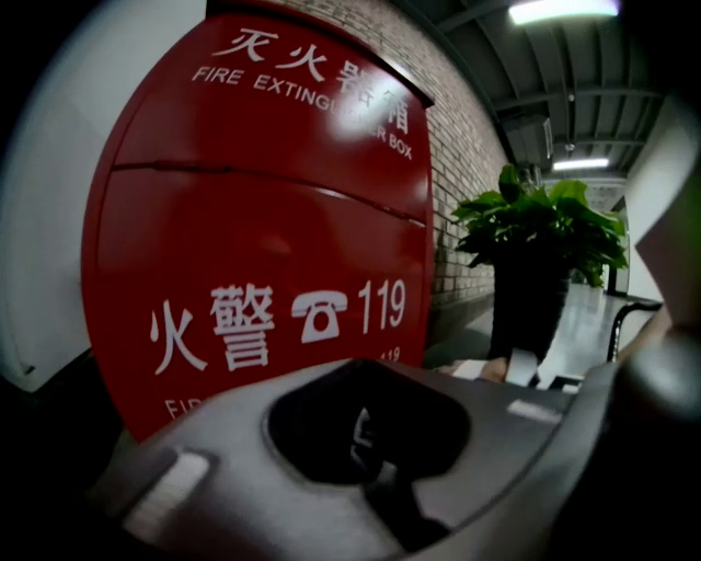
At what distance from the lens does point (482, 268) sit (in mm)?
981

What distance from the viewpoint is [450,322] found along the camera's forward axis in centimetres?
68.6

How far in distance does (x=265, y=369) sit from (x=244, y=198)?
0.122 metres

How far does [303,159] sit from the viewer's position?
10.7cm

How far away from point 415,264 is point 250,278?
171 millimetres

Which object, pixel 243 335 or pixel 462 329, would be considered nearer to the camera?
pixel 243 335

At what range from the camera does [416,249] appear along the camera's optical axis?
0.193m

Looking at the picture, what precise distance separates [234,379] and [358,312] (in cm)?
11.5

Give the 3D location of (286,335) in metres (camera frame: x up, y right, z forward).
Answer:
(-0.044, -0.053, 0.114)

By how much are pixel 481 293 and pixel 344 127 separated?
50.77 inches

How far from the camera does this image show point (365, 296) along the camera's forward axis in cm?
15.3

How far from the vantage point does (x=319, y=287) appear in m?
0.127

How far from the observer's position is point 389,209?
0.161 m

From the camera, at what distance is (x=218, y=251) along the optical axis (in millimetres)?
84

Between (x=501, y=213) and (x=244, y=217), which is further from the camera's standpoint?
(x=501, y=213)

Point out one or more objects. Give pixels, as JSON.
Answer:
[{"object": "brick wall", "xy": [466, 132]}, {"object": "leafy green plant", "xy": [537, 219]}]

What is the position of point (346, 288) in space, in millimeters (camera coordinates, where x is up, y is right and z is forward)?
(-10, -10, 141)

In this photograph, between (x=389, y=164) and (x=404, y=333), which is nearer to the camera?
(x=389, y=164)
